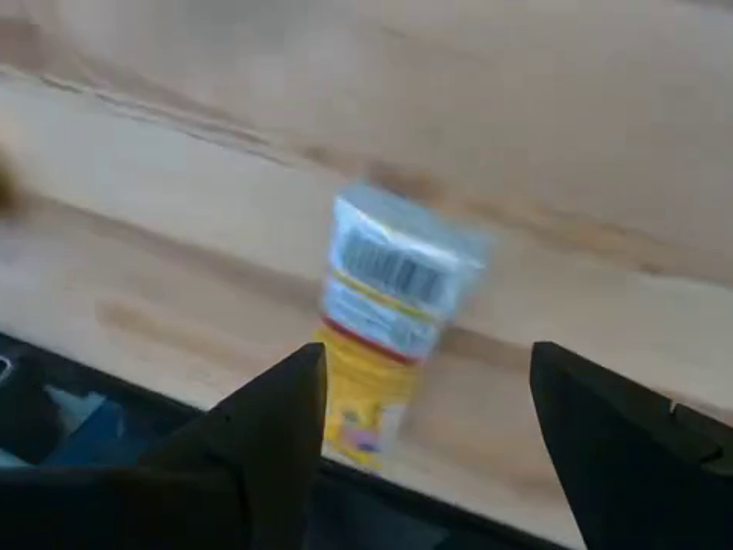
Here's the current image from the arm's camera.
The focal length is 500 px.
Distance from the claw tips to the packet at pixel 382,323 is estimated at 2 centimetres.
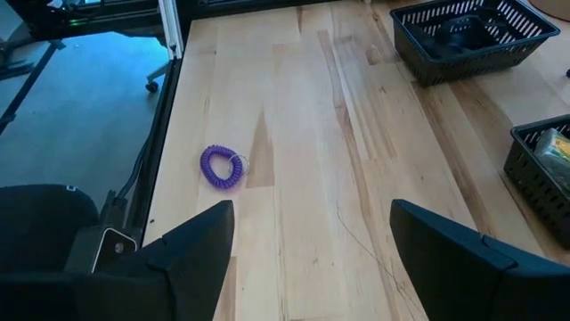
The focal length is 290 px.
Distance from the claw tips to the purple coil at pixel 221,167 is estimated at 23 centimetres.
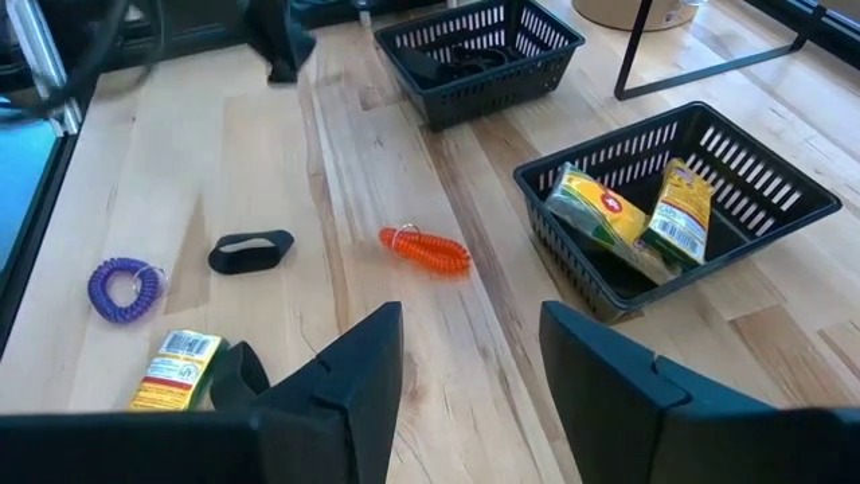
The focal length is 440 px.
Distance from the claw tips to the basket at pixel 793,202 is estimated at 26 centimetres.
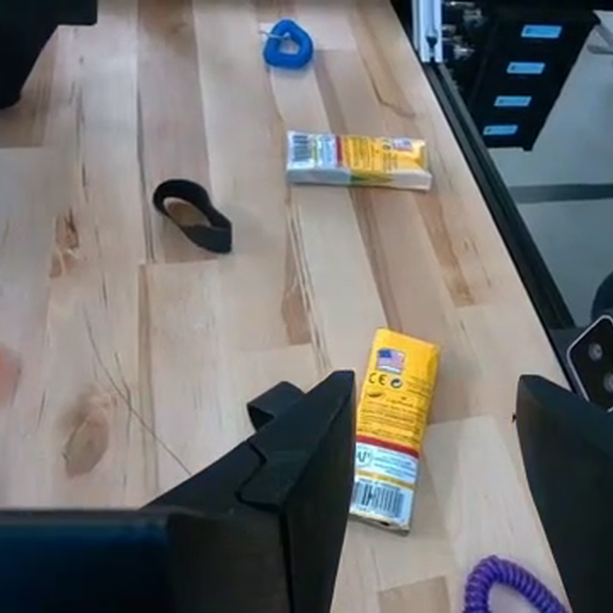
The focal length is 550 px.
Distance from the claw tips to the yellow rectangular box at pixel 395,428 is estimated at 16 centimetres.
